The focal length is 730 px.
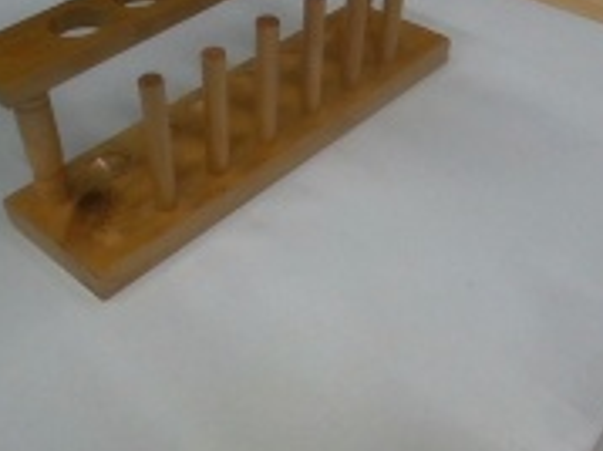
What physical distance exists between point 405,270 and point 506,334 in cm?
4.7

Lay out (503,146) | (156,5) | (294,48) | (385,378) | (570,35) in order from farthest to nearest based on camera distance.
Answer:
(570,35) > (294,48) > (503,146) > (156,5) > (385,378)

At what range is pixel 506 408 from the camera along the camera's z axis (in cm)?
25.0

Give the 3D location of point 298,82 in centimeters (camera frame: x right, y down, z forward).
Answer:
(-0.2, -7.0, 36.3)

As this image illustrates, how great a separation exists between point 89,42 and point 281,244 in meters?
0.11

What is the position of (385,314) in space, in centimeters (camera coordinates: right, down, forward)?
(3.1, 3.4, 28.0)

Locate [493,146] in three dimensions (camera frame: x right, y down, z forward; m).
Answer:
(0.090, -0.037, 0.358)

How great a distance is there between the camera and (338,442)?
0.24 m

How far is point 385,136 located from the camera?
1.192 ft

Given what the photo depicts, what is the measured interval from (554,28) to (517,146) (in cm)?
12.3

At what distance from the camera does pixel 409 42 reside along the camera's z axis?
15.70 inches

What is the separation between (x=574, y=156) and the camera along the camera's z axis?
353 mm

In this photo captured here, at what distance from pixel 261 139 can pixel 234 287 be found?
0.08 m

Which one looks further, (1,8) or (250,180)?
(1,8)

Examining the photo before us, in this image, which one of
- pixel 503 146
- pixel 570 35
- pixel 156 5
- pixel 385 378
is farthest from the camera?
pixel 570 35

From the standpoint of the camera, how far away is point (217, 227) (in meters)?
0.31

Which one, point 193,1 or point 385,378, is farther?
point 193,1

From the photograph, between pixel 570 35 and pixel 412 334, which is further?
pixel 570 35

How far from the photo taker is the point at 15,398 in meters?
0.25

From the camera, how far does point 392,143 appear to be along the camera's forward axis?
0.36m

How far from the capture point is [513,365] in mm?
264

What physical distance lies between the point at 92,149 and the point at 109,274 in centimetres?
7.7

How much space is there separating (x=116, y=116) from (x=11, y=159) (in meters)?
0.06
